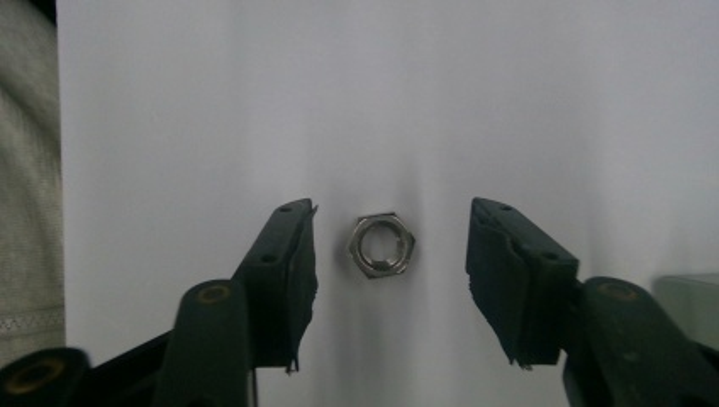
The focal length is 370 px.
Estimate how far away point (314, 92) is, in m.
0.130
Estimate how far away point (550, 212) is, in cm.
13.2
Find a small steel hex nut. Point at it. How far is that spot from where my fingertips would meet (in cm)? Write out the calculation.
Where the fingertips would meet: at (388, 224), depth ~ 11.2 cm
Small steel hex nut: at (375, 267), depth ~ 12.2 cm
Forward = object depth - fingertip depth = 12.2 - 11.2 = 1.0 cm
Right of the fingertips ~ -0.3 cm
Down from the fingertips ~ 1.5 cm
Distance = sqrt(forward**2 + right**2 + down**2) = sqrt(1.0**2 + (-0.3)**2 + 1.5**2) = 1.8 cm
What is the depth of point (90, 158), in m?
0.128
